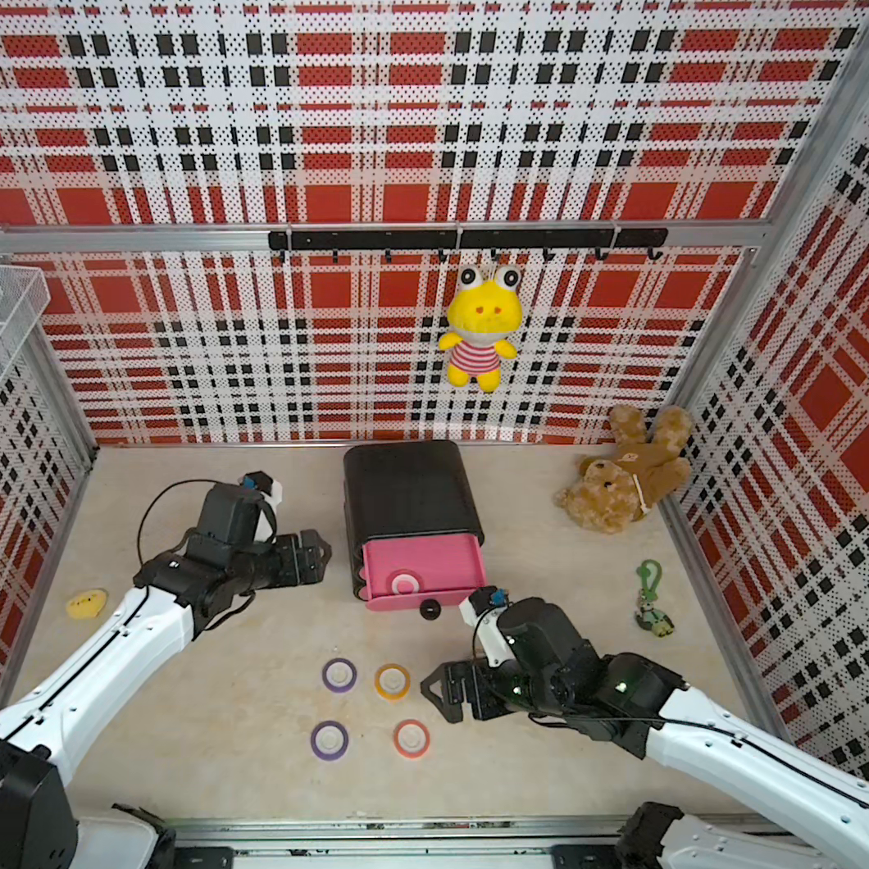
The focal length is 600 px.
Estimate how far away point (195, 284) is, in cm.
100.1
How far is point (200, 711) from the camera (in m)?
0.898
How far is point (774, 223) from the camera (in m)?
0.892
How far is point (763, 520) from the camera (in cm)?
96.6
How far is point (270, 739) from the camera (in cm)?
86.5
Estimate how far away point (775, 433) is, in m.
0.941
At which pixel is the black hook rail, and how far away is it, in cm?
(282, 243), 90.3 cm
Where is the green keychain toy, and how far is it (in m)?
(651, 569), 1.050 m
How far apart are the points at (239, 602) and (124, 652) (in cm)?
22.3
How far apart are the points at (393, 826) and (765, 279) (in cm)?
100.4
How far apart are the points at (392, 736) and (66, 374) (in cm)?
87.9
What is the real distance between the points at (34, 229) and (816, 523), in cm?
122.8
